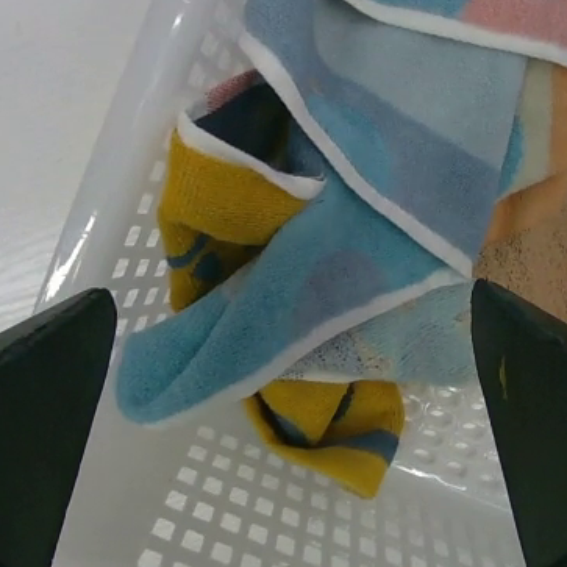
**Question:** Does the end effector have to travel left to line up with the basket at (192, 505)?
**Answer:** Yes.

**Question:** Report the depth value at the basket at (192, 505). (Unit: mm) Number only.
**Answer:** 210

